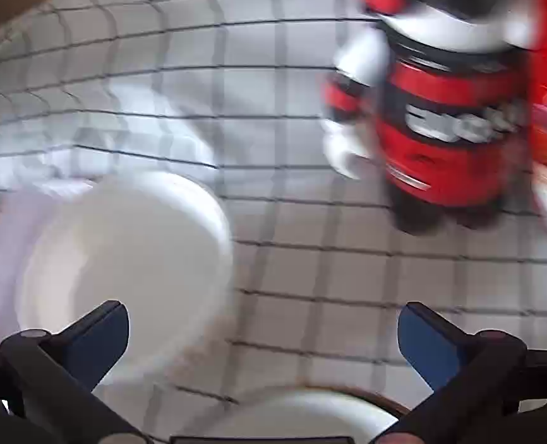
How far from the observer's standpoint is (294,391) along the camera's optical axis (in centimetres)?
28.7

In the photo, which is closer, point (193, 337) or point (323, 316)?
point (193, 337)

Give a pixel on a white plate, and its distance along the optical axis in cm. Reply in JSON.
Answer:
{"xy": [293, 411], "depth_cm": 28.0}

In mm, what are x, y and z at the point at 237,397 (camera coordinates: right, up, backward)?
(-23, -114, -293)

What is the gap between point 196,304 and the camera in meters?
0.335

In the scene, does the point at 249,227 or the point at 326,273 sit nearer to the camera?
the point at 326,273

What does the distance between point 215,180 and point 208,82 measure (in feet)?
0.253

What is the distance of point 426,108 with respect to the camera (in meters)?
0.220

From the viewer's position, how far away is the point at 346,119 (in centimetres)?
24.9

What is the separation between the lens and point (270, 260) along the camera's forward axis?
34.3 cm

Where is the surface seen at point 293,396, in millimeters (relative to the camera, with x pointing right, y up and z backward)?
(13, -111, -286)

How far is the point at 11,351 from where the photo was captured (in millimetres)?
80

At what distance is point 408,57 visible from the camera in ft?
0.679

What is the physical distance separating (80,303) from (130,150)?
133 mm

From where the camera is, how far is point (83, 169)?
393 mm

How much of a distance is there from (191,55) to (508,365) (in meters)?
0.331

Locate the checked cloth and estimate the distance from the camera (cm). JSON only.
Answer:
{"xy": [318, 275], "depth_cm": 32.8}

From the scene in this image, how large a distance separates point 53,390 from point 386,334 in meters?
0.255

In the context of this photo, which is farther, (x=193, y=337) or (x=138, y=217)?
(x=138, y=217)
